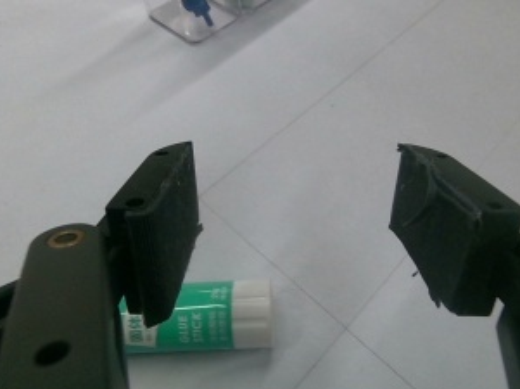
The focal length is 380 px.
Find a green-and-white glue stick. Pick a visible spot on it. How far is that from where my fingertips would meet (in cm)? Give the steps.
Where the fingertips would meet: pixel (287, 191), depth ≈ 10.8 cm
Green-and-white glue stick: pixel (218, 320), depth ≈ 13.1 cm
Forward = object depth - fingertip depth = 13.1 - 10.8 = 2.3 cm
Right of the fingertips ≈ -2.3 cm
Down from the fingertips ≈ 4.4 cm
Straight-line distance = √(forward² + right² + down²) = √(2.3² + (-2.3)² + 4.4²) = 5.5 cm
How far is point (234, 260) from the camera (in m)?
0.168
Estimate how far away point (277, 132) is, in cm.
20.8
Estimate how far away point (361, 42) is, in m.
0.247
